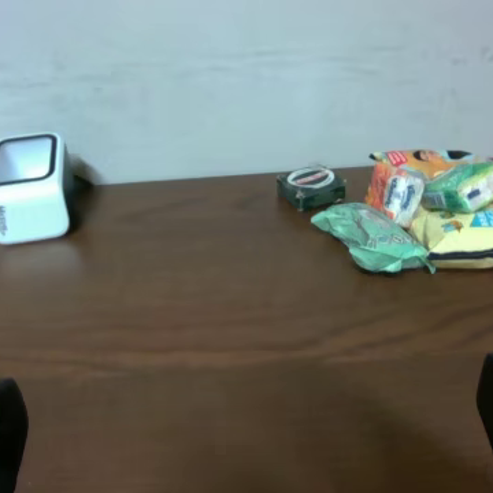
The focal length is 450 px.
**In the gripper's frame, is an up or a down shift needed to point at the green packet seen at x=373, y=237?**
Down

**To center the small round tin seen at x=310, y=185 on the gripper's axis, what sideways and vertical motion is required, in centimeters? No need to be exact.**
8 centimeters right, 7 centimeters down

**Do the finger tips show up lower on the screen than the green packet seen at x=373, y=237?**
Yes

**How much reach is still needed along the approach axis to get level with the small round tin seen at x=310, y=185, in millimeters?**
Around 404 millimeters

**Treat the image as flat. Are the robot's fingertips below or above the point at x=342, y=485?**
Above

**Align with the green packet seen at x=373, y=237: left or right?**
Right

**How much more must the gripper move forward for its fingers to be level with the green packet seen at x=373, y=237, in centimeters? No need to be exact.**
Around 29 centimeters

